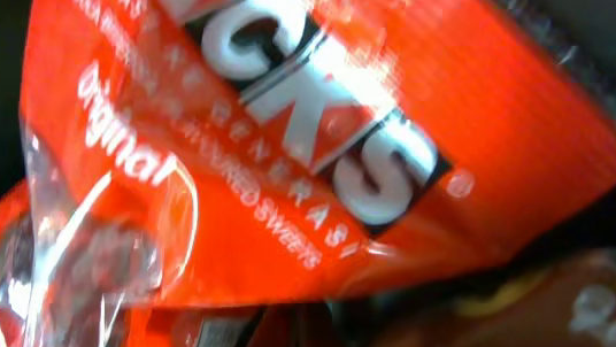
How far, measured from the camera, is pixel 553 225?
64 millimetres

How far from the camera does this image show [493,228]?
65mm

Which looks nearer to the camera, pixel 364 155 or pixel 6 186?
pixel 364 155

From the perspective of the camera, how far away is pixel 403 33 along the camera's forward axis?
0.06 m

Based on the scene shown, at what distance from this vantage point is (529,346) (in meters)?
0.07

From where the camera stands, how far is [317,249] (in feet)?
0.21

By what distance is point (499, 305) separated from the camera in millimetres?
69

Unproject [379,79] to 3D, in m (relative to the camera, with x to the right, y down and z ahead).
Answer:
(0.012, -0.015, 0.062)

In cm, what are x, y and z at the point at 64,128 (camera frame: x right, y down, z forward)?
(-4.7, -0.9, 7.0)

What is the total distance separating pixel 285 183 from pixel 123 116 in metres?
0.03

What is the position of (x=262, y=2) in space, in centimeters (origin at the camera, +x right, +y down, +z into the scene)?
(-0.8, -2.9, 6.3)

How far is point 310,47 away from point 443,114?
25 millimetres

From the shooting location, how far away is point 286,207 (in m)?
0.06

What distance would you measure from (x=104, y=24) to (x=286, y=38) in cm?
3.3

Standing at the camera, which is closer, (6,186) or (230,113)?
(230,113)

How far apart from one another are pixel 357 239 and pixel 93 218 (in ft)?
0.17

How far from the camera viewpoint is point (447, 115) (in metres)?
0.06

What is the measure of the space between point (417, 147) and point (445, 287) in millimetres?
34

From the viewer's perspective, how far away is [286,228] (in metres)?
0.07

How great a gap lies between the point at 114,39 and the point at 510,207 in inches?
2.92

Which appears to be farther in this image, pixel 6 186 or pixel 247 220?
pixel 6 186
